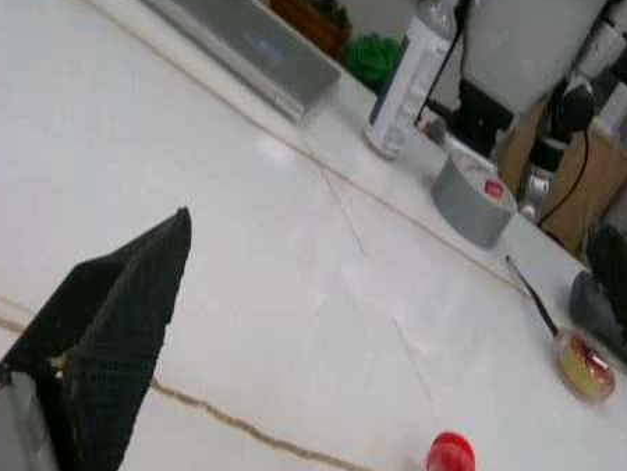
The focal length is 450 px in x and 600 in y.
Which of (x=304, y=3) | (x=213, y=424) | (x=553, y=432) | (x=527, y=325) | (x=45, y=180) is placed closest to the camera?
(x=213, y=424)

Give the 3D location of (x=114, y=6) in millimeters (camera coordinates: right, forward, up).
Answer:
(-218, 503, 190)

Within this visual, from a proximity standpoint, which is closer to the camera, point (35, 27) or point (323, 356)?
point (323, 356)

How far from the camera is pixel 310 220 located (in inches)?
16.73

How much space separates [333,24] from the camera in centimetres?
206.9

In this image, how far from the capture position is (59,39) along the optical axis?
413mm

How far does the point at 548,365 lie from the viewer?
1.533 ft

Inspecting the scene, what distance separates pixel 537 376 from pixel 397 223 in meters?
0.18

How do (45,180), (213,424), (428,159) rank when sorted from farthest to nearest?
(428,159)
(45,180)
(213,424)

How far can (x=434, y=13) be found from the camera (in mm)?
530

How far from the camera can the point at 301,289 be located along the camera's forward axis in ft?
1.18

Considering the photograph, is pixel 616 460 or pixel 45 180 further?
pixel 616 460

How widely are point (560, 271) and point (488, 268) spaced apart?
19.5 cm

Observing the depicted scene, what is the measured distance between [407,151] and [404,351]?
332 millimetres

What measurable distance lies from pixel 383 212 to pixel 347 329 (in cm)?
17.3

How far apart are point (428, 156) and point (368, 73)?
1437mm

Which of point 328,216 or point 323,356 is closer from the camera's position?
point 323,356

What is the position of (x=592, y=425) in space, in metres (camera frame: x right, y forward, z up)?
(0.277, 0.434, -0.141)

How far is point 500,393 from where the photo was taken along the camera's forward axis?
39.9 centimetres

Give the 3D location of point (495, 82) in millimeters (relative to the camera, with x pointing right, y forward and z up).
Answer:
(314, 756, 197)

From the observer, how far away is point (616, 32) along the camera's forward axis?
714mm

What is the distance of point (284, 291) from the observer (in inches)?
13.72

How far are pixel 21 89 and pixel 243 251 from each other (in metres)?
0.19
